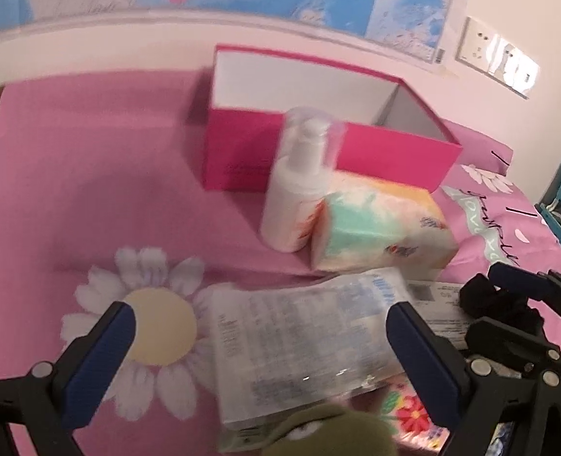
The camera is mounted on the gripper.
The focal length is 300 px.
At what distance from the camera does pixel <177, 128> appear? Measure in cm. About 35.8 centimetres from the camera.
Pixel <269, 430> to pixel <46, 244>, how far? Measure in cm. approx 21.5 centimetres
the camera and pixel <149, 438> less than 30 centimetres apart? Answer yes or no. Yes
